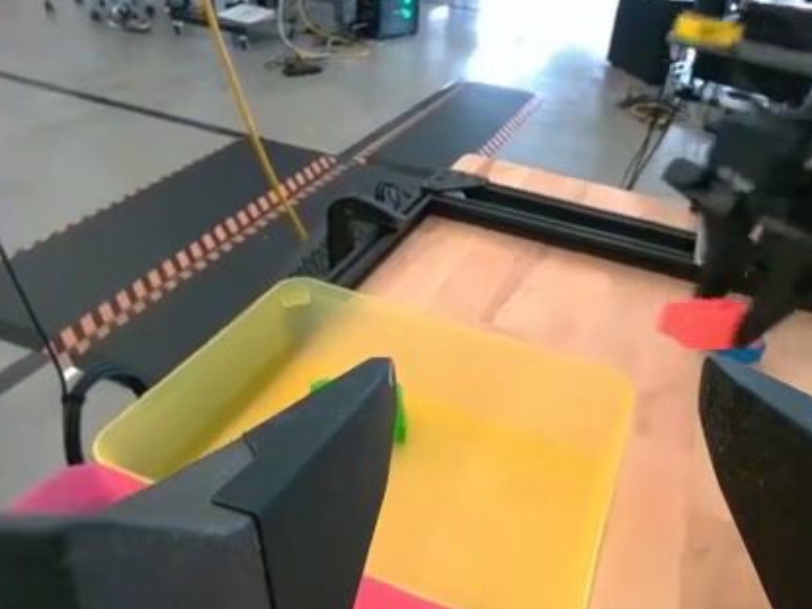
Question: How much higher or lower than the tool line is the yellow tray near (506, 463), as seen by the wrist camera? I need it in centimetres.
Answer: down 19.5 cm

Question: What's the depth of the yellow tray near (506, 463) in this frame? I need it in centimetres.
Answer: about 41.3 cm

